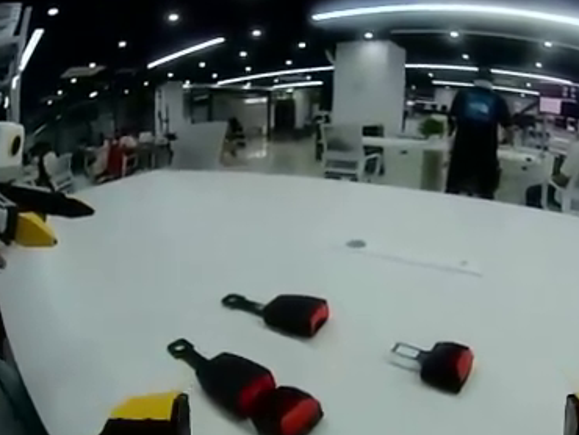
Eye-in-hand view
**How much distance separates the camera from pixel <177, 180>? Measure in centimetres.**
approximately 157.3 centimetres

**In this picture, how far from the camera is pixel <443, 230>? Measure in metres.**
approximately 0.717 metres

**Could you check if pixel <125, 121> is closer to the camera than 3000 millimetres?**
no

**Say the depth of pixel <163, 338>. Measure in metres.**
approximately 0.389 metres

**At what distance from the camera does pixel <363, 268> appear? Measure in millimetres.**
approximately 551 millimetres

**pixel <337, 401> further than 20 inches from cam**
no

